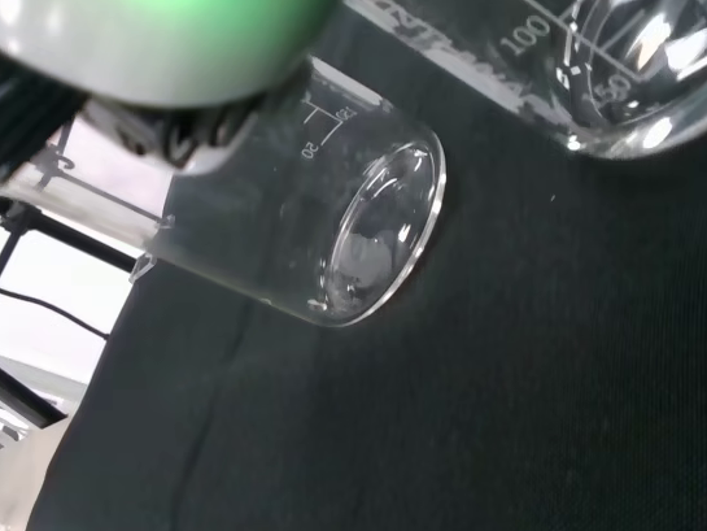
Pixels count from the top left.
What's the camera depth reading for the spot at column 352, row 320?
approx. 8 inches
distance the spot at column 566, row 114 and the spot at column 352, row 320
approx. 3 inches
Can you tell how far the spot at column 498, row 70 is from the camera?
approx. 5 inches
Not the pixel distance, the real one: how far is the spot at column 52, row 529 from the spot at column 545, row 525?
approx. 13 inches
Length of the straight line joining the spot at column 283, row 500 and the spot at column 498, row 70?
approx. 5 inches
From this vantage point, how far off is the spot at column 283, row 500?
approx. 8 inches
